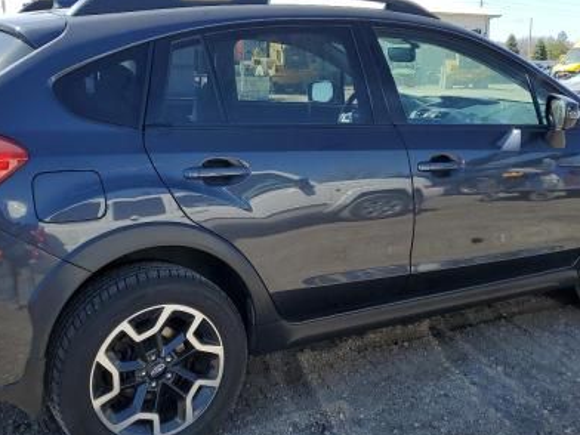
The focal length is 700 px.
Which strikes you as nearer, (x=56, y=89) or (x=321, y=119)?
(x=56, y=89)

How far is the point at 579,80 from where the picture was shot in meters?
19.4

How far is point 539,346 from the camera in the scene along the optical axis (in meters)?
3.81

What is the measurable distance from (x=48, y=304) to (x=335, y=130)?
4.48 ft

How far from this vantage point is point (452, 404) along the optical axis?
10.6 ft

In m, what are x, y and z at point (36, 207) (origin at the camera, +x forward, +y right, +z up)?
(2.36, -0.86, 0.03)

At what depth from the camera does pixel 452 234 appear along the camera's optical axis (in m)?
3.31

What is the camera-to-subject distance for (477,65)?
355 centimetres

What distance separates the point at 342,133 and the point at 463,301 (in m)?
1.11

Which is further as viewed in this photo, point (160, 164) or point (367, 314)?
point (367, 314)

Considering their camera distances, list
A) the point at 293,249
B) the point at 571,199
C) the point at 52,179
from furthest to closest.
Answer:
1. the point at 571,199
2. the point at 293,249
3. the point at 52,179

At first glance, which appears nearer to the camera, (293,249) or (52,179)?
(52,179)

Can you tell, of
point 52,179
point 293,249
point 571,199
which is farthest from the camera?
point 571,199

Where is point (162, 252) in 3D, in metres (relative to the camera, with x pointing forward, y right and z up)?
(2.72, -0.50, -0.14)

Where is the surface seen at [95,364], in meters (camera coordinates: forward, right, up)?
(2.56, -0.72, -0.54)

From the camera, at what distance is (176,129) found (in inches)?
105

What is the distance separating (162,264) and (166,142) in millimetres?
467

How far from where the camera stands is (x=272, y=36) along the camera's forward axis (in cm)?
300

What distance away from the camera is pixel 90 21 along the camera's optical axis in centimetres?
270

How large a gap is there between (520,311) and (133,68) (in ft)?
9.30

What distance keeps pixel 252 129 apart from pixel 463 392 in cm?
161

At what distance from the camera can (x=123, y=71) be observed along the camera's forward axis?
263 centimetres

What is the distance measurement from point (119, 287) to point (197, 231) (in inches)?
14.0
